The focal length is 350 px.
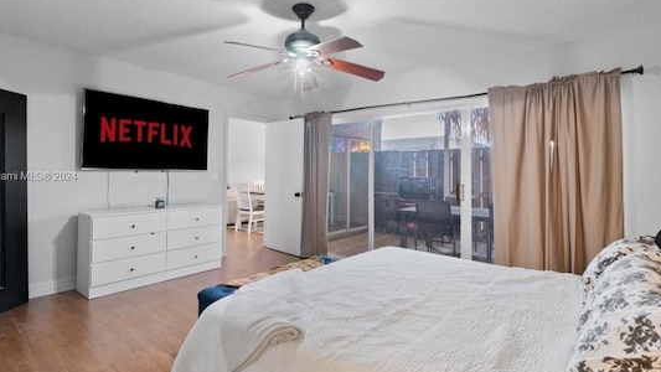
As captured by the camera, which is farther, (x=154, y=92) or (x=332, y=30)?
(x=154, y=92)

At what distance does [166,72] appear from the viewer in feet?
13.5

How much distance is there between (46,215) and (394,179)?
377 cm

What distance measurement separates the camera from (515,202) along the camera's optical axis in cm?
346

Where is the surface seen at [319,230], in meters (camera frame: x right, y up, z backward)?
(-0.16, -0.60, -4.87)

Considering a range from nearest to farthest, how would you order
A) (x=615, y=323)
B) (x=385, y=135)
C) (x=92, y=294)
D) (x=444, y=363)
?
1. (x=615, y=323)
2. (x=444, y=363)
3. (x=92, y=294)
4. (x=385, y=135)

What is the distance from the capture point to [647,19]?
2.75m

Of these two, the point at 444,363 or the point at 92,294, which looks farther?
the point at 92,294

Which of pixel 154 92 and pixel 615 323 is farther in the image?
pixel 154 92

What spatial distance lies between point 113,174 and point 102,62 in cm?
119

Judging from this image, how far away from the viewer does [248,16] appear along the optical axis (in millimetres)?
2616

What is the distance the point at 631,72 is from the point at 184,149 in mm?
4505

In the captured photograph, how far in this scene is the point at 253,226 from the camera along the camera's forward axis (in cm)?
708

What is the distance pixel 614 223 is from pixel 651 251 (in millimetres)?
1956

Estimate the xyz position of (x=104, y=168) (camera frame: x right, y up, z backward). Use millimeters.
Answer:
(-2387, 191, -3614)

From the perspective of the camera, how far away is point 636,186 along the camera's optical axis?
301 cm

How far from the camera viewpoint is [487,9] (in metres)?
2.56

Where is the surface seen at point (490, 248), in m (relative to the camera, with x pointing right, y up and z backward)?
(1.71, -0.67, -3.87)

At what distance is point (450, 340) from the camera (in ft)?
4.33

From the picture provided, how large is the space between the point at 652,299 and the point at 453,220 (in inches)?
122

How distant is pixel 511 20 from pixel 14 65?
4.26m

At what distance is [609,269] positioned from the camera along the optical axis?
1.40m

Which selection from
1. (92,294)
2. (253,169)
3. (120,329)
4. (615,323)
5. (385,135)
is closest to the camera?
(615,323)
